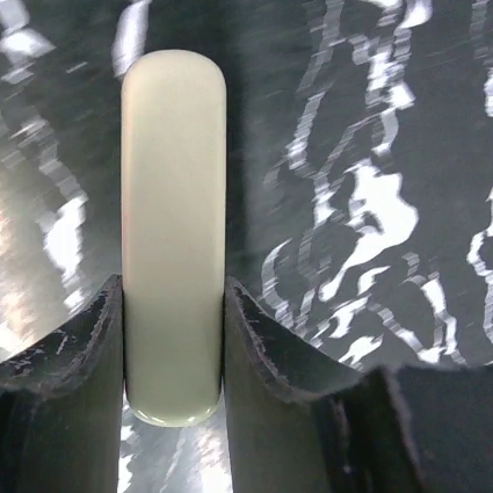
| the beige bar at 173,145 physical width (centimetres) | 2.8 |
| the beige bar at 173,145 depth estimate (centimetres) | 12.0 |
